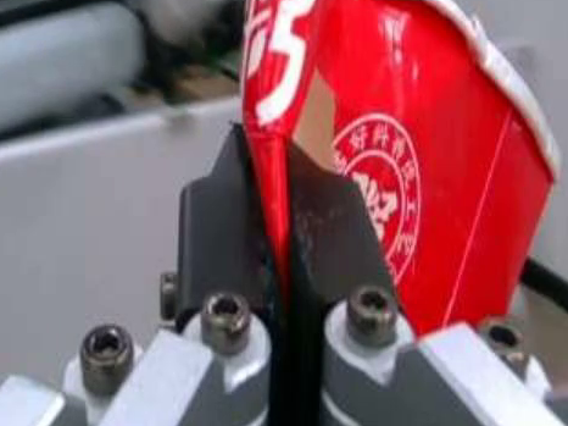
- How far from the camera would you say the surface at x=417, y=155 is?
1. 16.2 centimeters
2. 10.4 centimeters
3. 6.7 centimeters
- 1
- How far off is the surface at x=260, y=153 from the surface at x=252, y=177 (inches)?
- 0.3 inches
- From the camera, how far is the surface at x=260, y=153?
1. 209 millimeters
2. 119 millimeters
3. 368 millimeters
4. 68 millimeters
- 2
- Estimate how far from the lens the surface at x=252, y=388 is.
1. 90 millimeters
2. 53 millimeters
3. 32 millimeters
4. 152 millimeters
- 1
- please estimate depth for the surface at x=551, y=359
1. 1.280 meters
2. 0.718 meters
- 1
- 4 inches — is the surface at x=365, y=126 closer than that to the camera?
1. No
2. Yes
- 1
